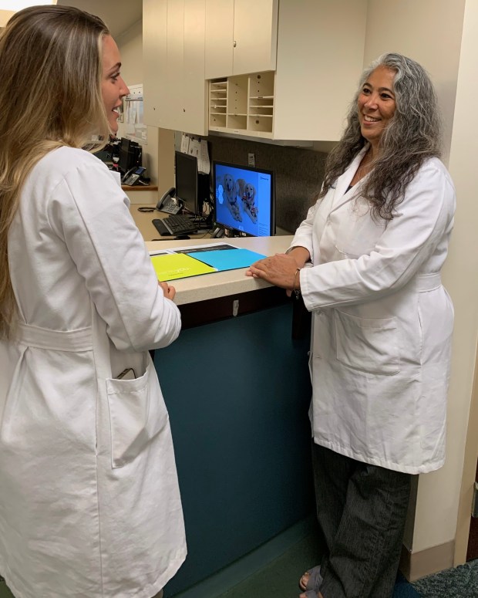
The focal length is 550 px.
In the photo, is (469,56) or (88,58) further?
(469,56)

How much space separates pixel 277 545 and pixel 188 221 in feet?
6.17

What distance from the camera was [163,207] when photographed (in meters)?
3.76

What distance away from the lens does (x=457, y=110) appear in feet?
4.33

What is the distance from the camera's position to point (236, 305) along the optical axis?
4.46 ft

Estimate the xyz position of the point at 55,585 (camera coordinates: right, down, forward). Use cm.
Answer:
(-33, 51, 99)

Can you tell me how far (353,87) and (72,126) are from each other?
118 centimetres

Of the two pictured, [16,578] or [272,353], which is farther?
[272,353]

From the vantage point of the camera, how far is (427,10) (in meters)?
1.39

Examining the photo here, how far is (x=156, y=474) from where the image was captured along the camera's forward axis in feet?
3.36

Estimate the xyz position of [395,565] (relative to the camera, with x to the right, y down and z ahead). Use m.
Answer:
(0.42, 0.71, 1.48)

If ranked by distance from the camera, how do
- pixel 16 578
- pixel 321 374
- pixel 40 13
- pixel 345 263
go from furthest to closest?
1. pixel 321 374
2. pixel 345 263
3. pixel 16 578
4. pixel 40 13

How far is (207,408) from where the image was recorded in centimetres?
139

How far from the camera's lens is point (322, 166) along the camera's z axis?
2.12 meters

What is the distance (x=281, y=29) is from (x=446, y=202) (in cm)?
83

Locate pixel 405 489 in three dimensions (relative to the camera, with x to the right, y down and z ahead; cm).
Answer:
(42, 48, 140)

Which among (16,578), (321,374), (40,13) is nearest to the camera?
(40,13)

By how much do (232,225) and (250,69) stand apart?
3.01 feet

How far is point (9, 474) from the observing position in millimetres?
959

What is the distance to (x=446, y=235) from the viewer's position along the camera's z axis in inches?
49.7

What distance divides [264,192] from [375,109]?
1027 millimetres

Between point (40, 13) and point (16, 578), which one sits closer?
point (40, 13)

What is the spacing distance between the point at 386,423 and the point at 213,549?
0.61m
